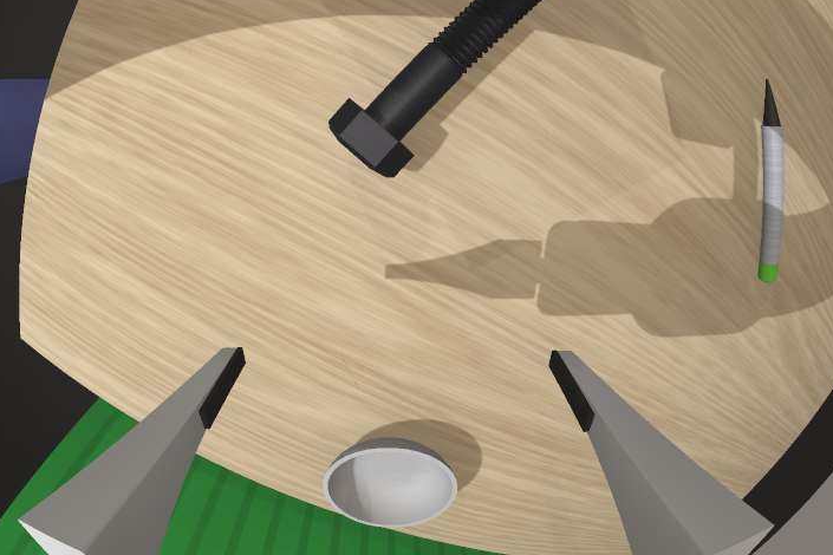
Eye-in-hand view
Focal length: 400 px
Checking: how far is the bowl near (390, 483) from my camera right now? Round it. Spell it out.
Ten inches.
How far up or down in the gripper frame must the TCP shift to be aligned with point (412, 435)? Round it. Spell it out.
Down four inches.
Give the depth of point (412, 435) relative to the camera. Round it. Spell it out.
Nine inches.
